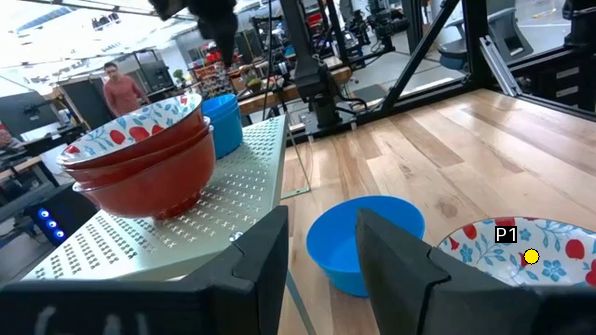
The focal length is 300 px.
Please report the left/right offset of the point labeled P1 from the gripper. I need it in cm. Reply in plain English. The left/right gap between the gripper fingers and the point labeled P1 measures 17.2 centimetres to the right.
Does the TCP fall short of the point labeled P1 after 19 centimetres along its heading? No.
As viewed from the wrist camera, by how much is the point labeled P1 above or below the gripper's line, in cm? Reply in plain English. In the wrist view, the vertical jog that puts the tool tip in line with the point labeled P1 is 8.9 centimetres down.
